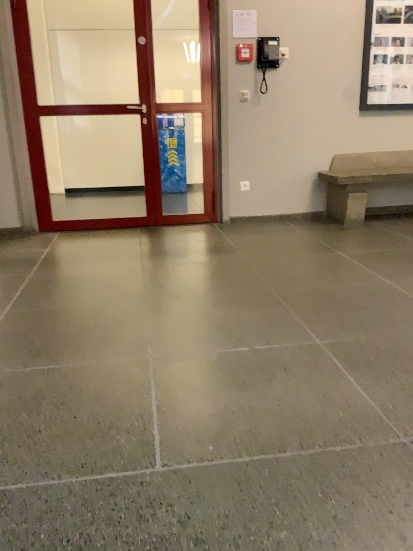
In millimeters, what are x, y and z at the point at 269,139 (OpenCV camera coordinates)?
(590, -1263, 4435)

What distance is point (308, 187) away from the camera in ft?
15.1

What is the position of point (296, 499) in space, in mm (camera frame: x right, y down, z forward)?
(227, 564, 1214)

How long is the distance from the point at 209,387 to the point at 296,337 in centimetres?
57

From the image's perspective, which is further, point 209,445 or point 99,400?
point 99,400

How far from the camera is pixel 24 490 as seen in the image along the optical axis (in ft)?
4.14

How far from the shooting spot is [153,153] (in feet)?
14.4

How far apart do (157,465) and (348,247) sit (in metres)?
2.67

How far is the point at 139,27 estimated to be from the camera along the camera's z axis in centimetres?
405

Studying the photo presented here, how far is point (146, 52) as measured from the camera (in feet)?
13.5

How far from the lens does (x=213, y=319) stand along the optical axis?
2.35 metres

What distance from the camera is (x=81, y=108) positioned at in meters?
4.21

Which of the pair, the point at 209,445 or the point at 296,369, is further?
the point at 296,369

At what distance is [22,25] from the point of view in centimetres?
386

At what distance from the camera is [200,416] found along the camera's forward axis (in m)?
1.57

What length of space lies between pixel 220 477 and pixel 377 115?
13.4ft

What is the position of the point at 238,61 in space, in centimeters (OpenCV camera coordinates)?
(28, -189, 418)

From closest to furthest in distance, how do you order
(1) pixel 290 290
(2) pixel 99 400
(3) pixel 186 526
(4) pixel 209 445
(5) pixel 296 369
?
(3) pixel 186 526
(4) pixel 209 445
(2) pixel 99 400
(5) pixel 296 369
(1) pixel 290 290

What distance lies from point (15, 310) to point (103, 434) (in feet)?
4.29

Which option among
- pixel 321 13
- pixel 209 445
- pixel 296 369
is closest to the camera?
pixel 209 445

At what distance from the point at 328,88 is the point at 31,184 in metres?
2.82

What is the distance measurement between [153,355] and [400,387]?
3.13ft

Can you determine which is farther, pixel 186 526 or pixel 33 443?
pixel 33 443
